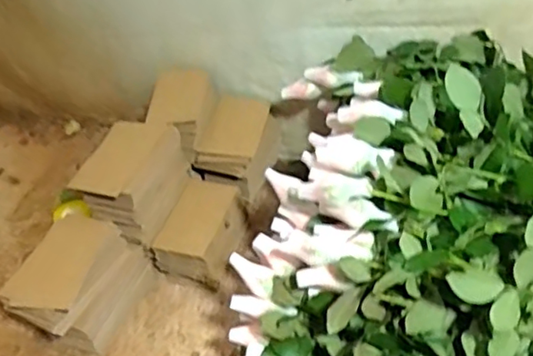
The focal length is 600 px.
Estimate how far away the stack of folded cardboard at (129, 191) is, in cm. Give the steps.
Opposite edges: (170, 125), (107, 221)
Actual size ≈ 16.2 cm
Size in pixels = √((170 − 107)² + (221 − 125)²) = 115 px
Distance from the camera = focal length × actual size / size in pixels = 600 × 16.2 / 115 = 84.5 cm
